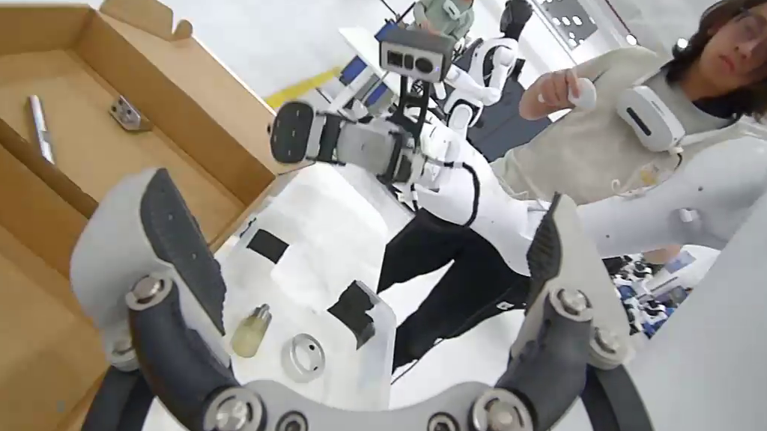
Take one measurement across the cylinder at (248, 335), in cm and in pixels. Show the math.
Real span: about 5.5 cm
Edge pixels: (239, 356), (263, 304)
Span in pixels = sqrt((263 - 239)^2 + (356 - 304)^2) = 57 px
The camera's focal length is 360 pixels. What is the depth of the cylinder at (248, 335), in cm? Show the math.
Distance = focal length * real span / span in pixels = 360 * 5.5 / 57 = 34.7 cm
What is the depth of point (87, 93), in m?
0.418
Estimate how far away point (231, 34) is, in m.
2.368
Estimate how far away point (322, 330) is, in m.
0.454
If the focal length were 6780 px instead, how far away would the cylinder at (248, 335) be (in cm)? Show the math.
Distance = focal length * real span / span in pixels = 6780 * 5.5 / 57 = 654.2 cm
